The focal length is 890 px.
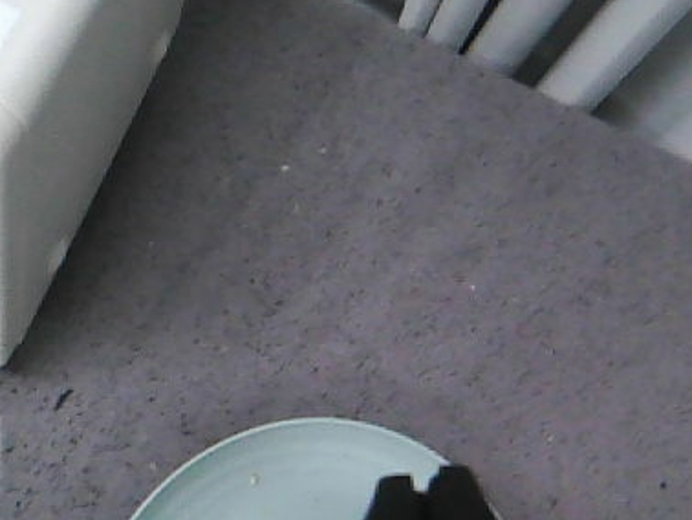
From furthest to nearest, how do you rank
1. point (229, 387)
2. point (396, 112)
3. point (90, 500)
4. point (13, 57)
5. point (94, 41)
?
point (396, 112) > point (229, 387) > point (90, 500) > point (94, 41) > point (13, 57)

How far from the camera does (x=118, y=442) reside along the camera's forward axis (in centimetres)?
41.0

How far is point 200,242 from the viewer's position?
1.536 ft

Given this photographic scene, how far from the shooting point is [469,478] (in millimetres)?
108

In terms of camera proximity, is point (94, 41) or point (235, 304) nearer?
point (94, 41)

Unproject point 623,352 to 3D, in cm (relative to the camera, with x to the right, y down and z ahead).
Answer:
(16.6, 5.5, 52.3)

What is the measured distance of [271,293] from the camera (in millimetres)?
467

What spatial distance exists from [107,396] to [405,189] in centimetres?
20.7

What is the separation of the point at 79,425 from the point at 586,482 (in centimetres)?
26.1

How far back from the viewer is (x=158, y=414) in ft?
1.380

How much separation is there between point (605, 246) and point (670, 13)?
0.145 m

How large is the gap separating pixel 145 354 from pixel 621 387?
26.9 centimetres

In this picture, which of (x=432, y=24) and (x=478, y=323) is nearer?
(x=478, y=323)

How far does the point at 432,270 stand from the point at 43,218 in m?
0.245

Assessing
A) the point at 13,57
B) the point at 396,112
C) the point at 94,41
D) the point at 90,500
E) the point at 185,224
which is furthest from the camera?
the point at 396,112

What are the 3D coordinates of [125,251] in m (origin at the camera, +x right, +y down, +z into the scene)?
(-0.107, -0.004, 0.453)

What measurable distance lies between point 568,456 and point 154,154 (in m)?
0.274

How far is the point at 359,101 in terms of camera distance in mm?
545

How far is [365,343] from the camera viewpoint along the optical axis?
1.545 ft

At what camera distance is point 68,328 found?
16.79 inches

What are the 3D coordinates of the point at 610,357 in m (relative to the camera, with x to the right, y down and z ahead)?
(0.157, 0.058, 0.519)

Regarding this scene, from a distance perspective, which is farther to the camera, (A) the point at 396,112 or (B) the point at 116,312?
(A) the point at 396,112

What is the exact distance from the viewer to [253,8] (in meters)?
0.550
